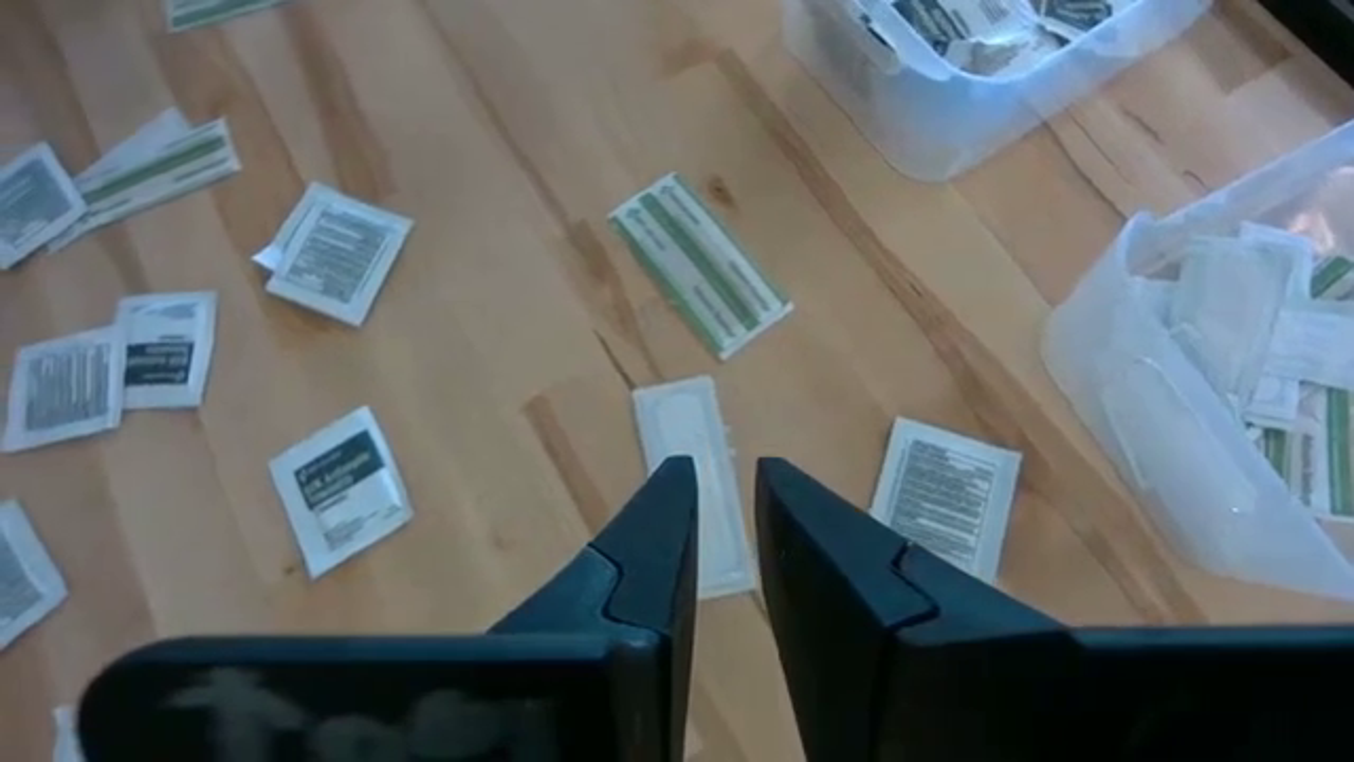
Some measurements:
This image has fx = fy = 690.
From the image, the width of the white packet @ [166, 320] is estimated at 4.1 centimetres.
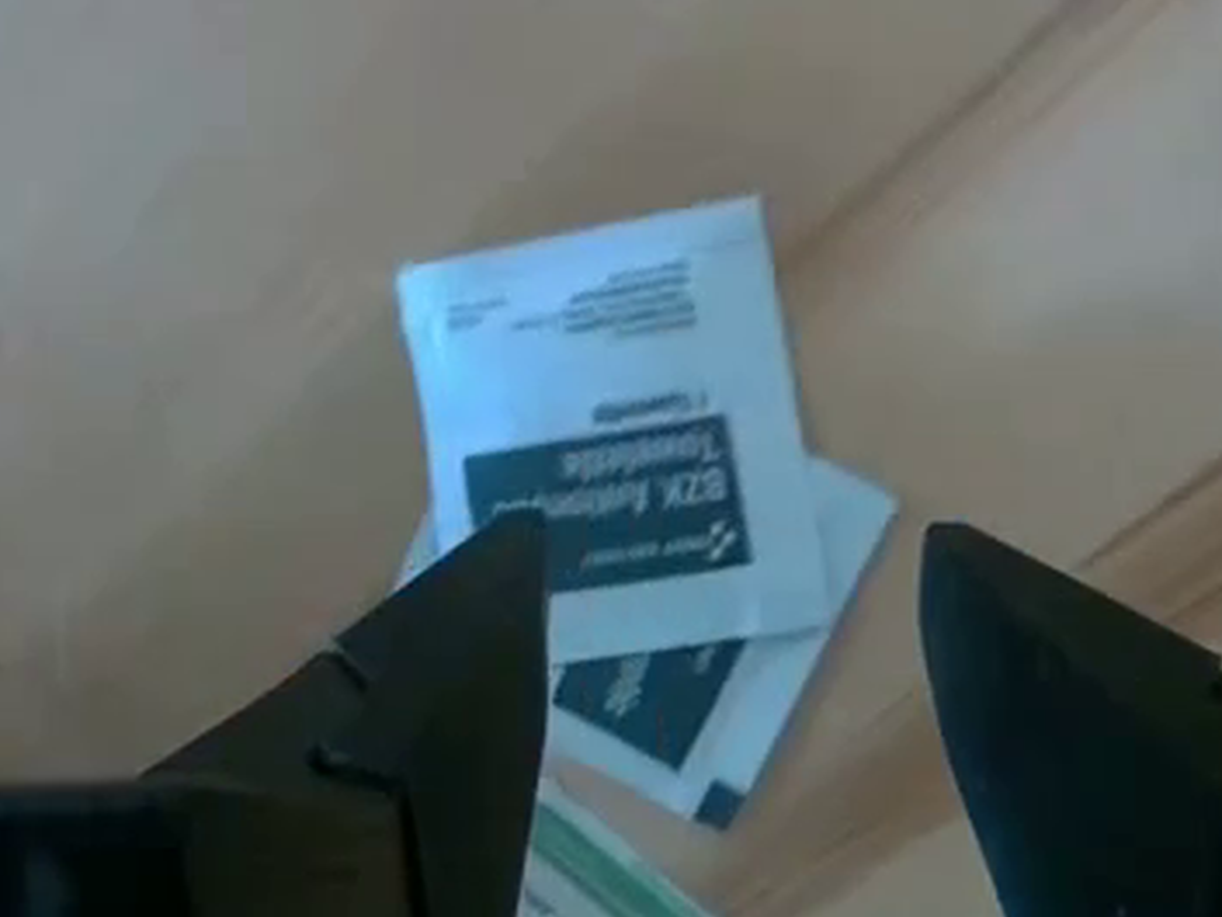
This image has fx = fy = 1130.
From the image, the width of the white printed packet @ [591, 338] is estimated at 5.1 centimetres.
